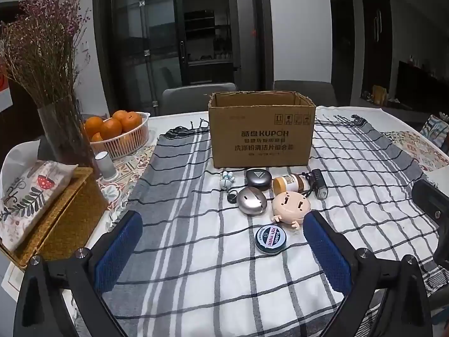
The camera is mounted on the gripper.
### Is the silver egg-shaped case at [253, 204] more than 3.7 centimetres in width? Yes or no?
yes

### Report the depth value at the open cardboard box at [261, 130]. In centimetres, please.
around 40.0 centimetres

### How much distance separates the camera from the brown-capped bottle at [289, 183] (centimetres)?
around 34.4 centimetres

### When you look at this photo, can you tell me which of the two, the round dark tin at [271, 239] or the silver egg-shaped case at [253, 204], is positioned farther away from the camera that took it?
the silver egg-shaped case

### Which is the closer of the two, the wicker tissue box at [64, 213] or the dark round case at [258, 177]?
the wicker tissue box

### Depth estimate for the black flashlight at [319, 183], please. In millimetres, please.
around 348 millimetres

